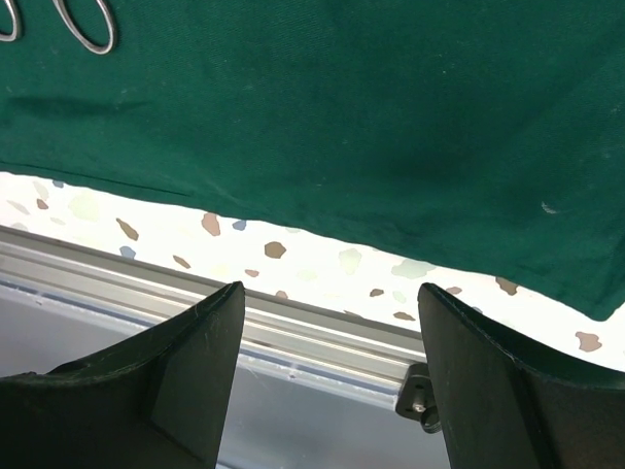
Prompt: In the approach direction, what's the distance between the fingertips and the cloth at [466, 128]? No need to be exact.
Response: Approx. 47mm.

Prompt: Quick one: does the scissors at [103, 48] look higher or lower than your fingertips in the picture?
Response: Higher.

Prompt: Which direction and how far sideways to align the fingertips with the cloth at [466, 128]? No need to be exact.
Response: Right 51mm.

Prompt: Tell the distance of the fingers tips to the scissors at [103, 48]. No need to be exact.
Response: Approx. 137mm.

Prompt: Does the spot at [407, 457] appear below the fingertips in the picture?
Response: Yes.

